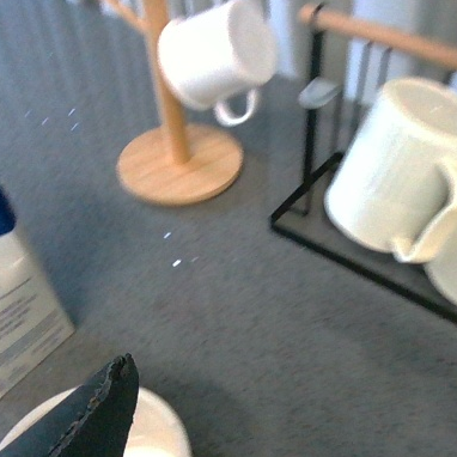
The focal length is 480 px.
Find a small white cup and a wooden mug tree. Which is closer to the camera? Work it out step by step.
Small white cup: pixel (404, 186), depth ≈ 30.7 cm
Wooden mug tree: pixel (178, 163), depth ≈ 50.1 cm
Compare the depths: 30.7 < 50.1
Answer: small white cup
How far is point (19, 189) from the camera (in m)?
0.490
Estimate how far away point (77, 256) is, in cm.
42.7
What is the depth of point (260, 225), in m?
0.457
